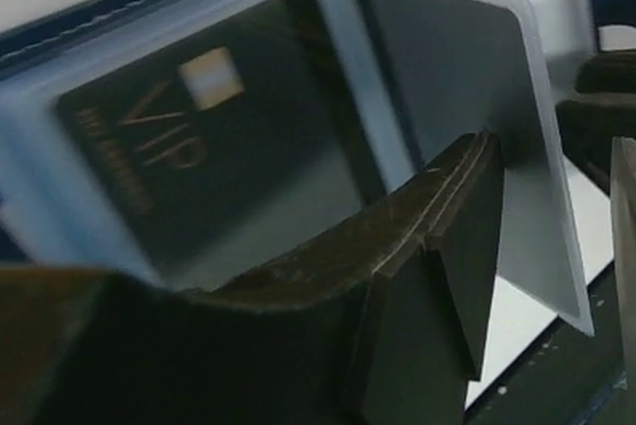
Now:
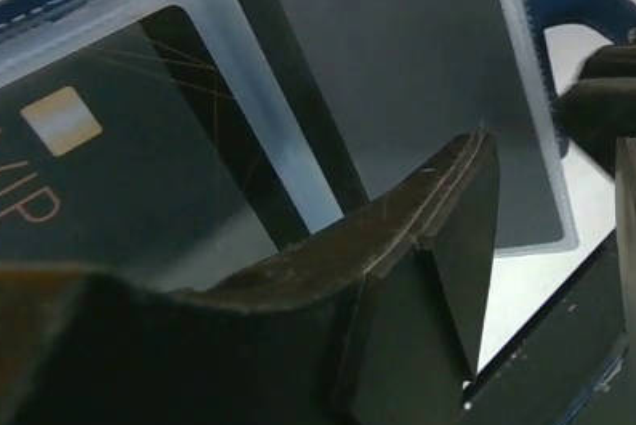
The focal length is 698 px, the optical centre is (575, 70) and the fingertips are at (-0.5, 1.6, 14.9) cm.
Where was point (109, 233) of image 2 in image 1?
[238, 184]
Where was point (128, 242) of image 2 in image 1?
[252, 194]
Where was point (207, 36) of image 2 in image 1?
[328, 13]
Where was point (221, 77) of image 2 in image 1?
[335, 52]
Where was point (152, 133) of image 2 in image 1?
[280, 96]
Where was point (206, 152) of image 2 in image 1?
[320, 117]
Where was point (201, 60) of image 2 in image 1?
[322, 35]
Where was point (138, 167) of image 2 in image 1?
[267, 125]
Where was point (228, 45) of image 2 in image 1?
[343, 24]
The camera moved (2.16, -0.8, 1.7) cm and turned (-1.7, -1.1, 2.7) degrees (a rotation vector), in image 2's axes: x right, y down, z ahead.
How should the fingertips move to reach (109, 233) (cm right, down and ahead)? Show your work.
Match in image 1: (238, 184)
Lens distortion: small
Without the rotation = (238, 184) rotated by (1.7, 1.1, -2.7) degrees = (261, 177)
Parallax in x = 261 - 109 = 152 px
Pixels from centre = 261 - 575 = -314 px
Depth = (focal length * move right - pixels from centre * move ahead) / parallax = (698 * 2.16 - (-314) * 1.7) / 152 = (1507.68 - (-533.8)) / 152 = 2041.48 / 152 = 13.4 cm
Right of the camera: about -9.1 cm
Down from the camera: about 3.2 cm
Offset = (right, down, depth) - fingertips = (-9.1, 3.2, 13.4) - (-0.5, 1.6, 14.9) = (-8.6, 1.6, -1.5) cm
Between the fingers? no
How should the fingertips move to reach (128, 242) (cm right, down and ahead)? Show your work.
Match in image 1: (252, 194)
Lens distortion: small
Without the rotation = (252, 194) rotated by (1.7, 1.1, -2.7) degrees = (275, 186)
Parallax in x = 275 - 128 = 147 px
Pixels from centre = 275 - 575 = -300 px
Depth = (focal length * move right - pixels from centre * move ahead) / parallax = (698 * 2.16 - (-300) * 1.7) / 147 = (1507.68 - (-510)) / 147 = 2017.68 / 147 = 13.7 cm
Right of the camera = (x - centre x) * depth / focal length = (128 - 575) * 13.7 / 698 = -8.8 cm
Down from the camera = (y - centre y) * depth / focal length = (242 - 70) * 13.7 / 698 = 3.4 cm
Offset = (right, down, depth) - fingertips = (-8.8, 3.4, 13.7) - (-0.5, 1.6, 14.9) = (-8.3, 1.8, -1.2) cm
Between the fingers? no
